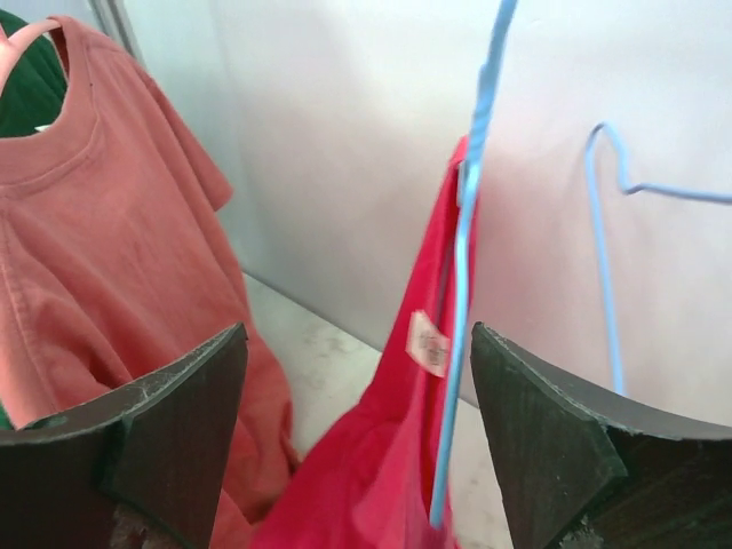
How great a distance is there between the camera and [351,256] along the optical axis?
0.596 metres

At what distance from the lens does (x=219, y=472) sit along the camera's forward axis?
11.9cm

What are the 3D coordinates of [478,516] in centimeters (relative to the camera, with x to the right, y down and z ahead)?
(13.3, 28.0, 51.6)

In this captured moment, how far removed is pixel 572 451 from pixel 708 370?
0.393m

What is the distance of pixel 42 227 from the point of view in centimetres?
22.5

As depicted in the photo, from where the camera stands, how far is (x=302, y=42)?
43.8 centimetres

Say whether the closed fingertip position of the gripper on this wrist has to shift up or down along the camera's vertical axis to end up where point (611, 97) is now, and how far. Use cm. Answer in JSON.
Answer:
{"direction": "up", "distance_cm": 14.2}

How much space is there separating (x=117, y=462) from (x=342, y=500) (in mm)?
459

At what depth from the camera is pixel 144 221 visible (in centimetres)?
34.9

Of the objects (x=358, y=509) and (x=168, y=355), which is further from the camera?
(x=358, y=509)

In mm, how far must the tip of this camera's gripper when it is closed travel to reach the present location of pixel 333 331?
581

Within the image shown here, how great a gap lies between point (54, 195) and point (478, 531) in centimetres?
52.0

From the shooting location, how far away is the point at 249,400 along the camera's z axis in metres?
0.502

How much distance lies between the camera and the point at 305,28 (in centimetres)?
42.6

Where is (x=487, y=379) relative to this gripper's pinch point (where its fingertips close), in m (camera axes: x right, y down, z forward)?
(0.038, 0.010, -0.018)

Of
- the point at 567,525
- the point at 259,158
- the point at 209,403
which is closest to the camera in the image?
the point at 567,525

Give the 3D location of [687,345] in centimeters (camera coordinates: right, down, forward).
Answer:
(27.3, 5.9, 37.3)

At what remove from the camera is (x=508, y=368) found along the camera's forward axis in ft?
0.368

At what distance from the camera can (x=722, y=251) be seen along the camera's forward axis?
0.314m

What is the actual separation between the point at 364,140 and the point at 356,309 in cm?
28.1

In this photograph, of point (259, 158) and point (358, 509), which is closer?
point (358, 509)

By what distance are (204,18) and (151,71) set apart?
167 millimetres

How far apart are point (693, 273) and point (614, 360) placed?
126 millimetres

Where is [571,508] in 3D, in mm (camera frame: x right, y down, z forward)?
(37, 42, 79)

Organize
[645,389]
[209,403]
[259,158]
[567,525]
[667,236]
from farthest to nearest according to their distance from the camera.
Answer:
1. [259,158]
2. [645,389]
3. [667,236]
4. [209,403]
5. [567,525]

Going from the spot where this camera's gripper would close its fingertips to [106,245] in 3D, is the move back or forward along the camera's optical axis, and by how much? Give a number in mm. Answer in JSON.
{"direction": "forward", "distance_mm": 141}

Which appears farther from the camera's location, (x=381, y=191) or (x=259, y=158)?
(x=259, y=158)
